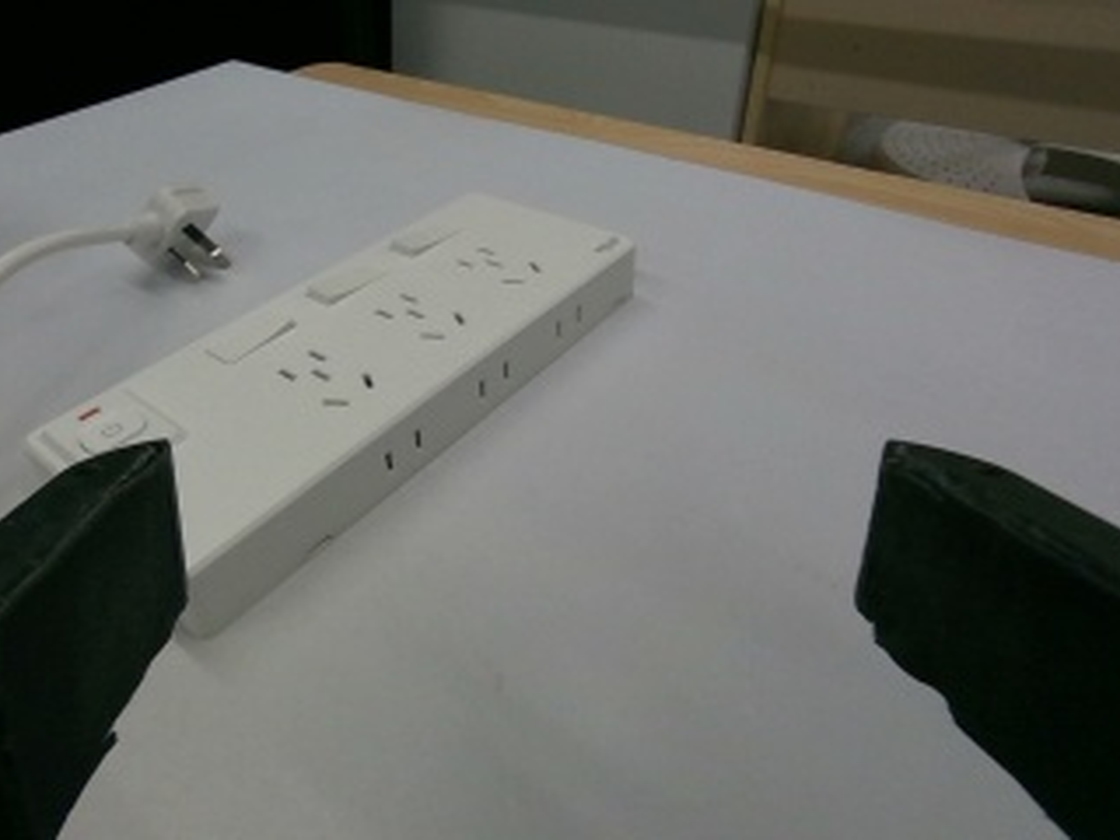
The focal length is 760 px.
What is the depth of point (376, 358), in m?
0.245
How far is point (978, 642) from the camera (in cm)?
7.6
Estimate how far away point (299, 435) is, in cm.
21.8
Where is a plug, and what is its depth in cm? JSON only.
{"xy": [169, 243], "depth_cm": 33.4}
